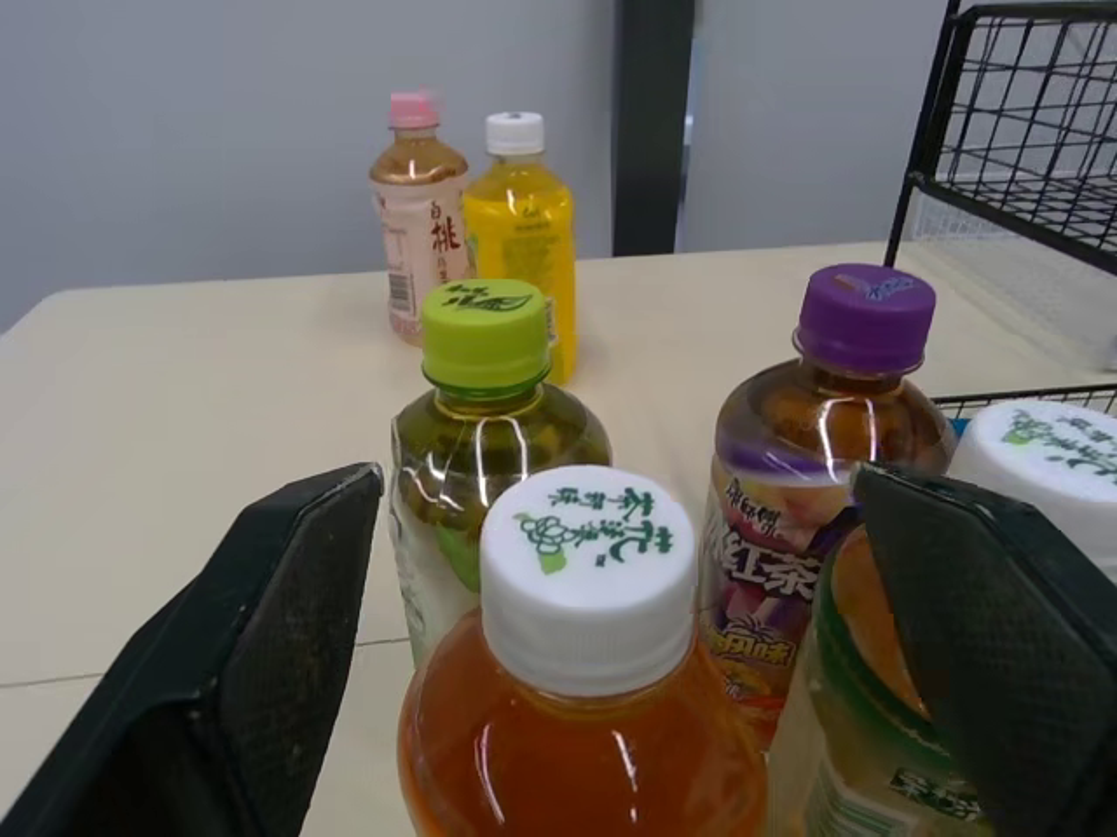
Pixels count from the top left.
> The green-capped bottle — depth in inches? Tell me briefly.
Looks like 6.3 in.
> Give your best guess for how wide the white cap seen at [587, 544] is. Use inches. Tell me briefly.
Approximately 1.1 in.
